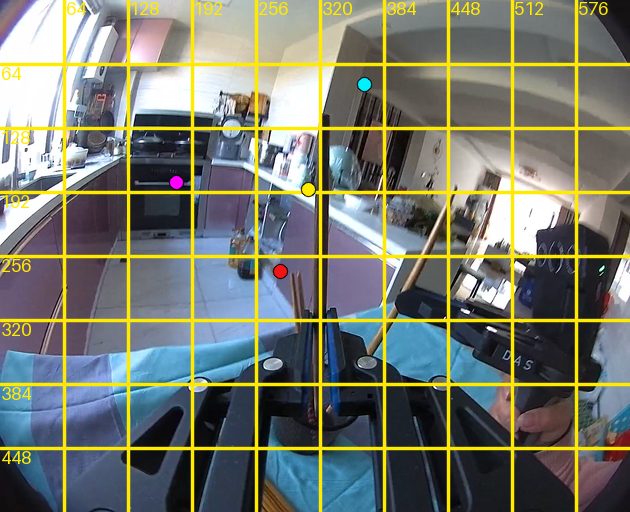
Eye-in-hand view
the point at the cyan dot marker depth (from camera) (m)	2.80
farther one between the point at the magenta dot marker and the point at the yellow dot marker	point at the magenta dot marker
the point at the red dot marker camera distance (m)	1.62
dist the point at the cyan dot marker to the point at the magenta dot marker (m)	2.78
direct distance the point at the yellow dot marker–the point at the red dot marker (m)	0.57
